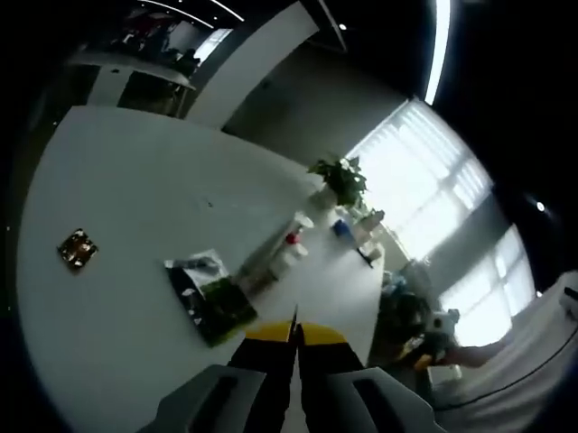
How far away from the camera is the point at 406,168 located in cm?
214.7

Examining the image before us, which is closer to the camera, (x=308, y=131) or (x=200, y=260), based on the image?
(x=200, y=260)

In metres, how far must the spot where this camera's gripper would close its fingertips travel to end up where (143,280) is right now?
0.258

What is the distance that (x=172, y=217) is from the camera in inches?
13.82

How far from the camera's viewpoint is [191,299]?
0.273m

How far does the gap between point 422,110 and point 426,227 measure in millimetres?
1776

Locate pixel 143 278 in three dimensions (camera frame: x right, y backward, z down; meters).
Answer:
(-0.243, -0.222, 0.067)

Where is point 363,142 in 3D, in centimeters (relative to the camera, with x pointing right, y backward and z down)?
(91.6, -232.4, -130.0)

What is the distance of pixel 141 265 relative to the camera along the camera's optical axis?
231 millimetres

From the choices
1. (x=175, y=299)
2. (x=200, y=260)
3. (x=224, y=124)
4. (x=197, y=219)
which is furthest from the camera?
(x=224, y=124)

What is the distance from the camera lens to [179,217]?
0.370 m

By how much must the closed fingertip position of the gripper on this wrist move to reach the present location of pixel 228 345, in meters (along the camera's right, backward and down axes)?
(-0.114, -0.142, 0.135)

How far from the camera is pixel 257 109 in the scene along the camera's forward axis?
9.145ft

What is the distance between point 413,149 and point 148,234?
9.372 feet

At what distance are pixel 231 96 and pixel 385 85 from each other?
7.649 feet

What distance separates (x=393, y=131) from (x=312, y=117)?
4.001ft

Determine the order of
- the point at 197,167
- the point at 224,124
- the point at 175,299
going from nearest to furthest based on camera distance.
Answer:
1. the point at 175,299
2. the point at 197,167
3. the point at 224,124

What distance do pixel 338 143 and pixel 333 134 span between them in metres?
0.165

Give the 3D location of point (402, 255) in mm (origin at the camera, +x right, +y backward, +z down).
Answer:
(1349, -2197, 263)

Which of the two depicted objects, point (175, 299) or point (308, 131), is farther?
point (308, 131)

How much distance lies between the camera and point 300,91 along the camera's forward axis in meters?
2.533

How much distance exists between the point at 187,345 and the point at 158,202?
0.308 metres

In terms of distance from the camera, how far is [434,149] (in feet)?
6.426

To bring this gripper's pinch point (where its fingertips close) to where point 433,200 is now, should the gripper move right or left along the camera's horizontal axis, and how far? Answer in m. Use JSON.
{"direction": "right", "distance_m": 1.803}

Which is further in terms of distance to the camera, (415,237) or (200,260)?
(415,237)

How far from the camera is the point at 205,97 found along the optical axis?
1.752 metres

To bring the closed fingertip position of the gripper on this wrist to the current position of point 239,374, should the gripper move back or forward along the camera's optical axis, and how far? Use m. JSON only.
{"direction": "back", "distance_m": 0.071}
